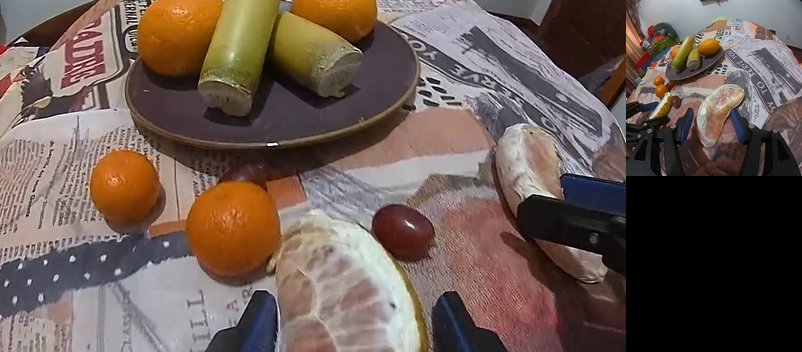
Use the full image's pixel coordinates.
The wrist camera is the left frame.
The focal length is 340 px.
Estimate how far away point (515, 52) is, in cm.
31.8
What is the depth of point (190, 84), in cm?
18.6
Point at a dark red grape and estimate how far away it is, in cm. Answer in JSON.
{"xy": [401, 231], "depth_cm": 13.1}
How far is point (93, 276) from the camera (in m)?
0.108
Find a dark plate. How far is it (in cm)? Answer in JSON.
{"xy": [302, 116], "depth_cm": 18.0}
